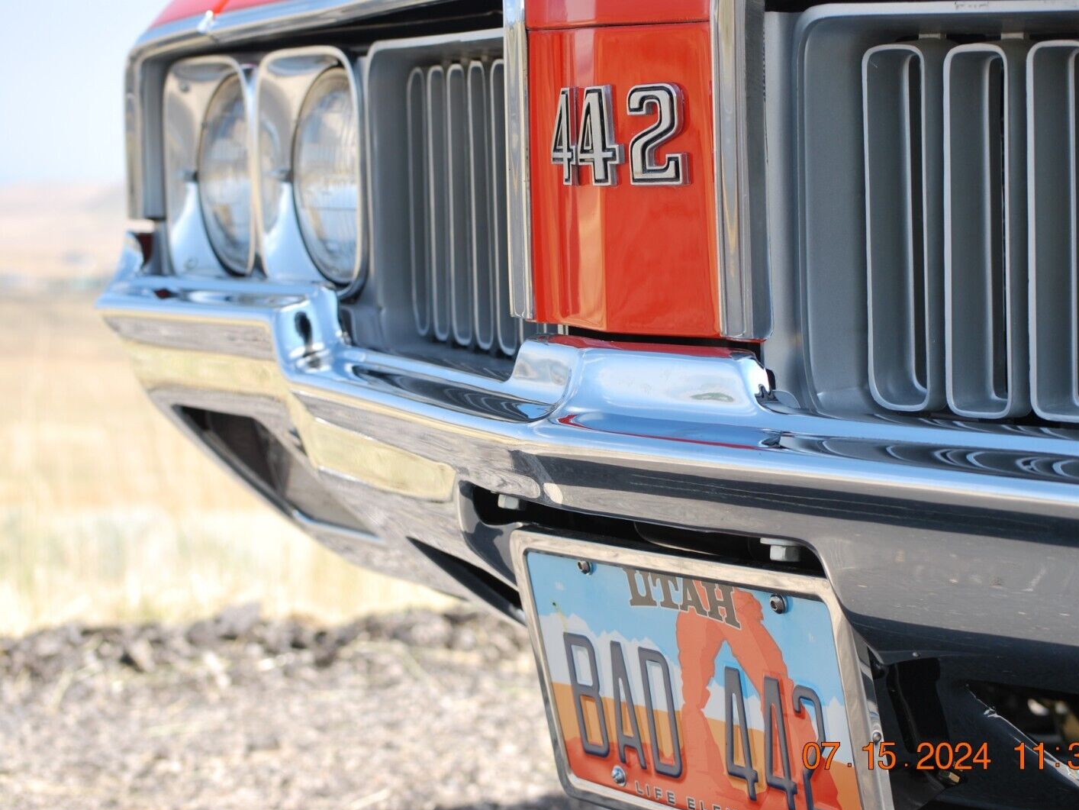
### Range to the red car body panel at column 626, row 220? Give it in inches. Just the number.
44.1

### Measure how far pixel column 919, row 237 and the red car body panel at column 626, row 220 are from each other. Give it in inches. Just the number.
6.3

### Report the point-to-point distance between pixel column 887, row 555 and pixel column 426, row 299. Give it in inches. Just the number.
20.8

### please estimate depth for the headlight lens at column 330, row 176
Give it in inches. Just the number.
57.3

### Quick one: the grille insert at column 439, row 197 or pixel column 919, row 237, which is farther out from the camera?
grille insert at column 439, row 197

